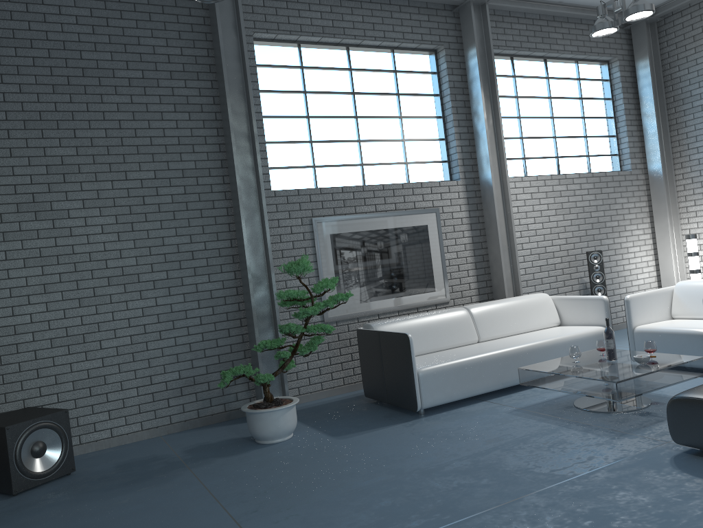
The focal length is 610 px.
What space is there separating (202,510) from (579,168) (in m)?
6.38

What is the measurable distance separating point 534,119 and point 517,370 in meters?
3.67

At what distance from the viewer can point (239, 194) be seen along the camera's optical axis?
5227 millimetres

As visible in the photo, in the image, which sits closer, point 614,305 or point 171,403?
point 171,403

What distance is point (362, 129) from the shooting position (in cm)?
639

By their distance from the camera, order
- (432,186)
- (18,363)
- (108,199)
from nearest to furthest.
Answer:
(18,363) → (108,199) → (432,186)

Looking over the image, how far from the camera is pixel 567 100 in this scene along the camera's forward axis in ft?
25.5

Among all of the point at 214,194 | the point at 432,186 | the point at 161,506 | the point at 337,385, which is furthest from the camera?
the point at 432,186

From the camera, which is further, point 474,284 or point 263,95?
point 474,284

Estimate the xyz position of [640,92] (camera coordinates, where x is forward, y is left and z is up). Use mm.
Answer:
(7932, -3770, 2232)

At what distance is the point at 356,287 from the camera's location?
602 centimetres

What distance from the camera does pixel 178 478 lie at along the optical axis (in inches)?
156

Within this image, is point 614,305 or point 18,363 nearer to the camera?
point 18,363

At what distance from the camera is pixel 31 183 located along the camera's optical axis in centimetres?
478

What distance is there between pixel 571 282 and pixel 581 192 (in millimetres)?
1140

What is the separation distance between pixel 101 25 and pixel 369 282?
3302mm

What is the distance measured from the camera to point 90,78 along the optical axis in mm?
5015

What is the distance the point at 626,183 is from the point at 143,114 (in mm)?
6005

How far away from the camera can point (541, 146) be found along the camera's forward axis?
24.7 ft

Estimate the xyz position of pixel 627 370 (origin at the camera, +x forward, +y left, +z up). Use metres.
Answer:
(4.12, -1.87, -0.72)

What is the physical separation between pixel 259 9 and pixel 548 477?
4717 mm

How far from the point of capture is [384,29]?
6.34m

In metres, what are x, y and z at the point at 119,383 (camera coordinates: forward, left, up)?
(4.99, 1.91, -0.98)
